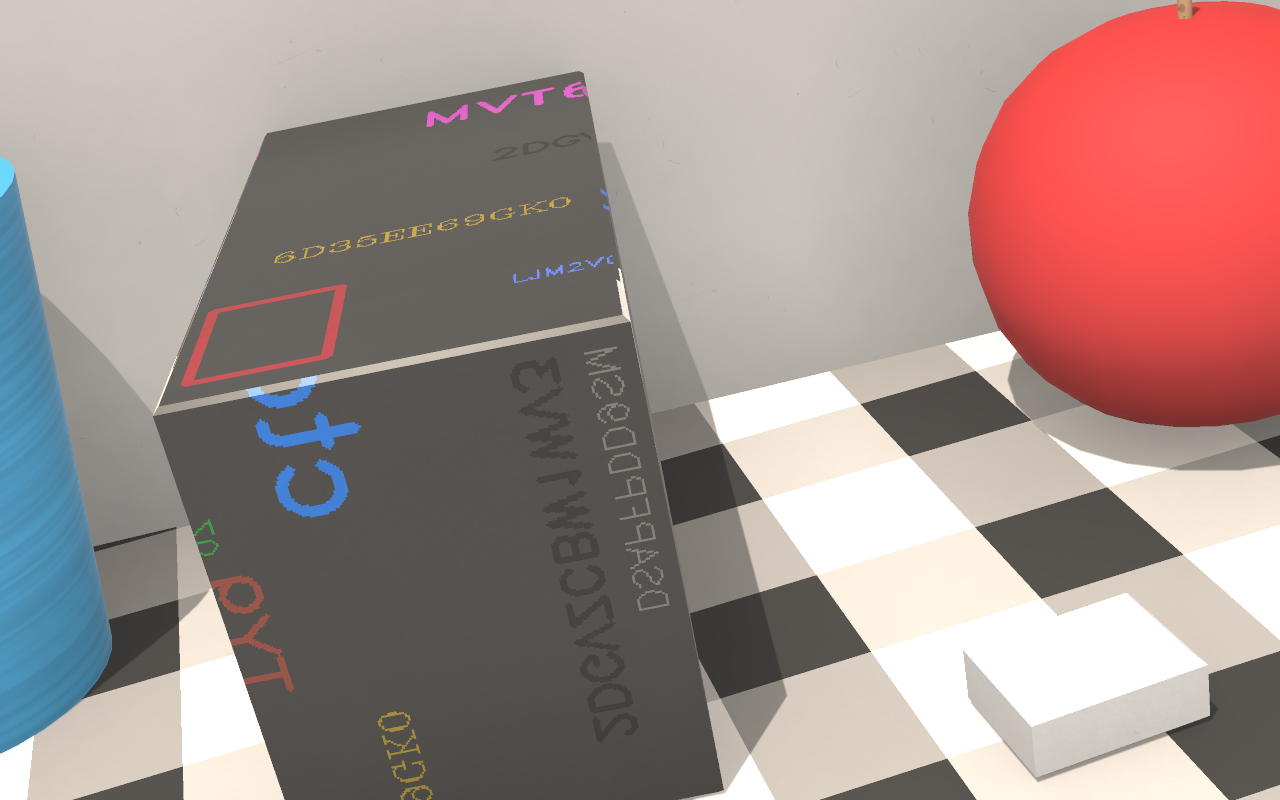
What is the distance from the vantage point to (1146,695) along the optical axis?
0.806ft

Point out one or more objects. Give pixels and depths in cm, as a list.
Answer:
- block (1086, 683): 24.6 cm

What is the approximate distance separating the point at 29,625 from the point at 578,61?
0.481 ft

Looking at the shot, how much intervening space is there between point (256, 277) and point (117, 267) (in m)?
0.092

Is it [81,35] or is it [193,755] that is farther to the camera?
[81,35]

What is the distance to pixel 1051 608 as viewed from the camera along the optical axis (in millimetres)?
283

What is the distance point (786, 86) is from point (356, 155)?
0.300 ft

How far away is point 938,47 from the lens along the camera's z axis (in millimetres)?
349

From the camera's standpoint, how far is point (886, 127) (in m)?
0.354

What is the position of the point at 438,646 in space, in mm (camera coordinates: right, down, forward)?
(-28, 35, 241)

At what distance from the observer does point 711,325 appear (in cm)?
36.6

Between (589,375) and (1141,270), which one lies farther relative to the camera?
(1141,270)

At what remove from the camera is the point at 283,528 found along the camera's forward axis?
0.758 ft

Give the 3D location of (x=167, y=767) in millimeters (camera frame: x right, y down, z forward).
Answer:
(-79, 61, 288)

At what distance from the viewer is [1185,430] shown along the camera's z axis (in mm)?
326

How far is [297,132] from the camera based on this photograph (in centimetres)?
32.9

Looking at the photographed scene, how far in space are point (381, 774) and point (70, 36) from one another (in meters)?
0.157

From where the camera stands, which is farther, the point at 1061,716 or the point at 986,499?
the point at 986,499
